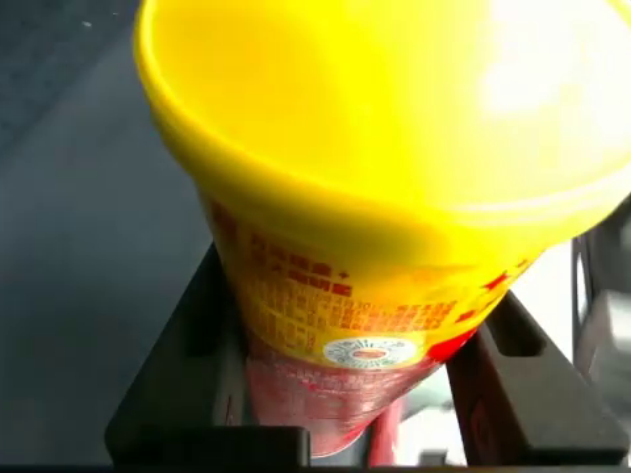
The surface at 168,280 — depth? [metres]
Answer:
0.272 m.
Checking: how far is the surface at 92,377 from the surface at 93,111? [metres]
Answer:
0.218 m.
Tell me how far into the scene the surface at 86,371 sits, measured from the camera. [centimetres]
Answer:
23.6 cm.
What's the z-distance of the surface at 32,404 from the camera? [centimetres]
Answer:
22.4 cm.
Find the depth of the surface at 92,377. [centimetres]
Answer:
23.5 cm.
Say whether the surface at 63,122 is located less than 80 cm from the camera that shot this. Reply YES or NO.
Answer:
YES.
